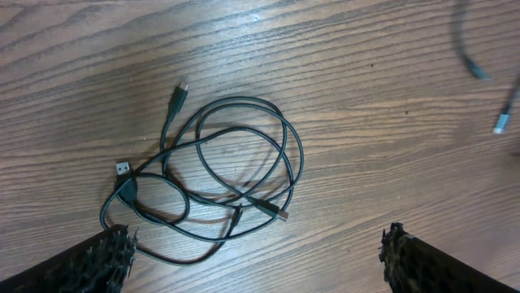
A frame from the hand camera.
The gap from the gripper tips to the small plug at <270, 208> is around 204 mm.
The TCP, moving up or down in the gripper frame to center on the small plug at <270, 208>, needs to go 120 mm down.
